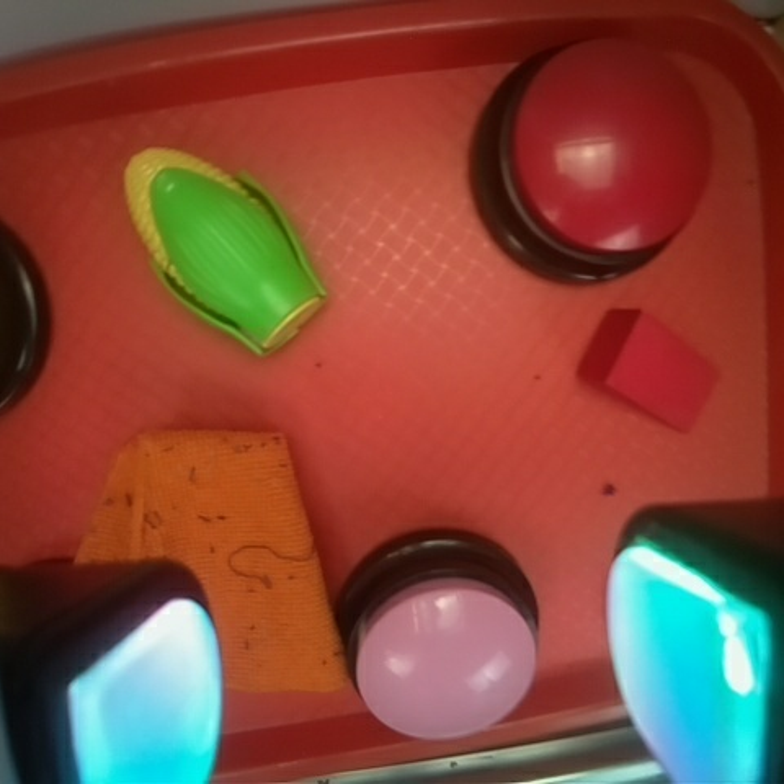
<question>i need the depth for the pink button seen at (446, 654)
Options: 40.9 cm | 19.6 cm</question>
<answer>19.6 cm</answer>
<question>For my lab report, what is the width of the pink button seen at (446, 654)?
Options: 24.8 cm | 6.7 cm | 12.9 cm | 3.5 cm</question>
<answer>6.7 cm</answer>
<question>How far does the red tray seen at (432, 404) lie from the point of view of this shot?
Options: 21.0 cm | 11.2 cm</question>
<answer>21.0 cm</answer>
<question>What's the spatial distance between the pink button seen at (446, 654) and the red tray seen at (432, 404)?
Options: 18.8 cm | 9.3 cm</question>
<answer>9.3 cm</answer>
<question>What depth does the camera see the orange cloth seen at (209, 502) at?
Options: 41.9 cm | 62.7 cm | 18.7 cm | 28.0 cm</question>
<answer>18.7 cm</answer>
